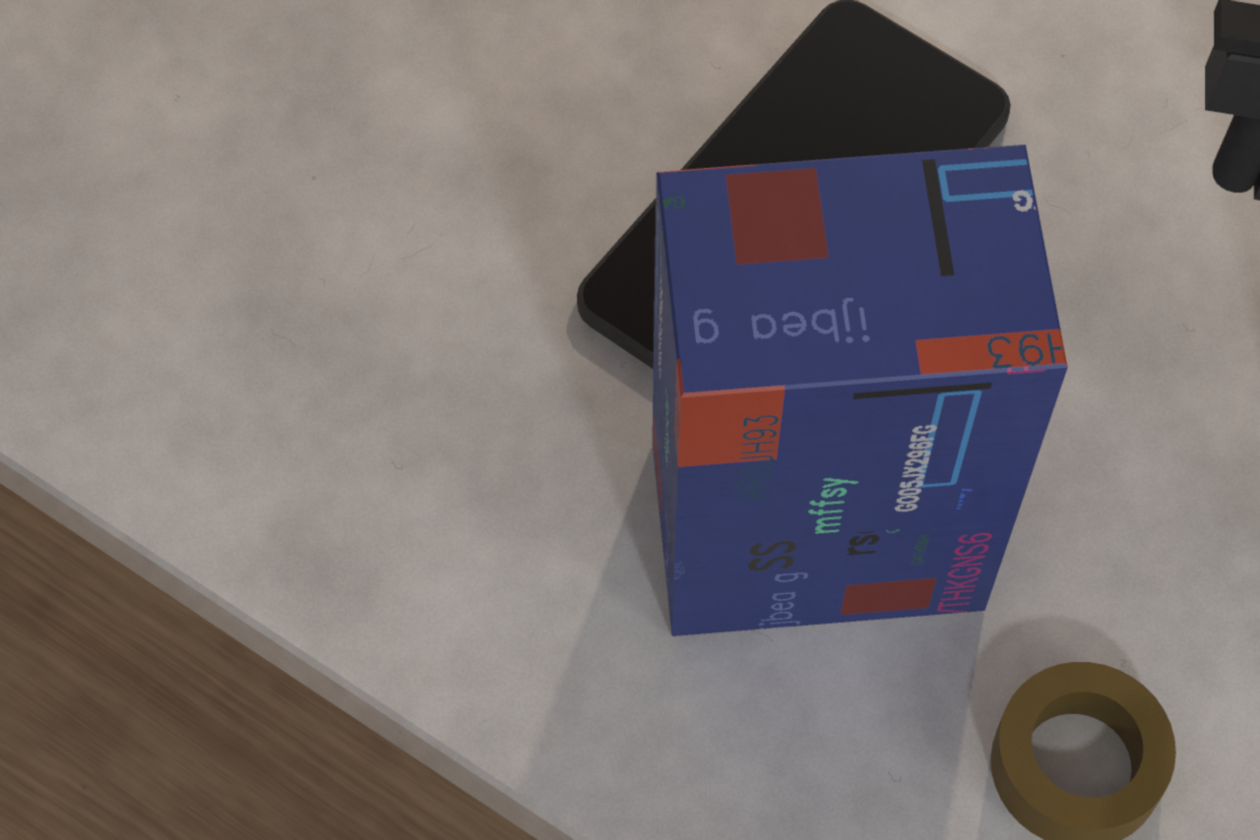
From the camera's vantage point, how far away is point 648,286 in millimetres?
785

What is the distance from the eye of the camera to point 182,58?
2.737 feet

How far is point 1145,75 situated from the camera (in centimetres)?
83.1

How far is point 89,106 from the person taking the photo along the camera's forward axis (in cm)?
82.5

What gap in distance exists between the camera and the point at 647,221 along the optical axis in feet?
2.61

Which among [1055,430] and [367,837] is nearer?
[1055,430]

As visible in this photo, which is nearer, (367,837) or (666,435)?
(666,435)

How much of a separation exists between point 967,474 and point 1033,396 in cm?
4.5

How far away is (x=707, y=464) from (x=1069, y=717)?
165 millimetres

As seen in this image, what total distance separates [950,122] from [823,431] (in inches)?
8.83

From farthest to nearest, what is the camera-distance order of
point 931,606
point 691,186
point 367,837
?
point 367,837 > point 931,606 > point 691,186

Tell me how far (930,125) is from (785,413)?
0.761 feet

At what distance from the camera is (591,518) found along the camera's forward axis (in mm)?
757

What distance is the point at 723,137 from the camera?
81.0cm

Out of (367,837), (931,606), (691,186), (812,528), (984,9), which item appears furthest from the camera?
(367,837)

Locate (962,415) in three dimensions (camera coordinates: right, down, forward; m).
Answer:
(0.084, -0.001, 0.620)

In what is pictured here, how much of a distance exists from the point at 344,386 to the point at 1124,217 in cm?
26.1

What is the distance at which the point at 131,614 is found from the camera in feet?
4.94

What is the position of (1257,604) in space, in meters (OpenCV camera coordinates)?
(0.191, 0.056, 0.744)

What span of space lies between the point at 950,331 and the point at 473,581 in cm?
20.4

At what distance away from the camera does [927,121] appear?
2.666 ft

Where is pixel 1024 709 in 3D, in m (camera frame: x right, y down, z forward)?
(0.114, 0.084, 0.709)
